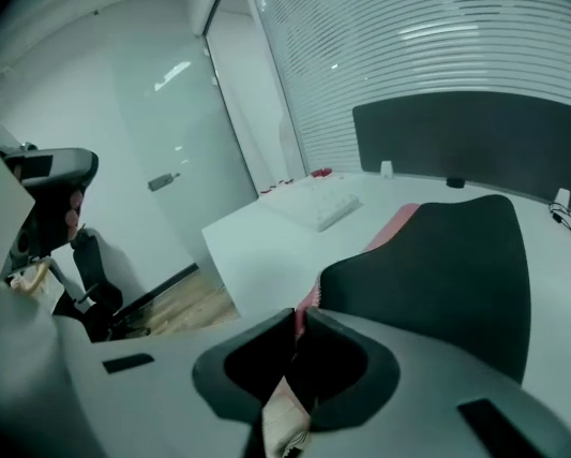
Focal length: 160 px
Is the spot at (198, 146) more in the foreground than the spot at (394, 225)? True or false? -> False.
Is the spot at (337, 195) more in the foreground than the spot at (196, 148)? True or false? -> True.
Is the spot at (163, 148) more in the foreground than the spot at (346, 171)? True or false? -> False.
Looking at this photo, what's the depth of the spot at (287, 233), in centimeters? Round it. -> 36
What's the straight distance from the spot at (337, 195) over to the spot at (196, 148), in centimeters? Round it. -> 128
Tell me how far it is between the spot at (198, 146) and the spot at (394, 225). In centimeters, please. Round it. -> 143
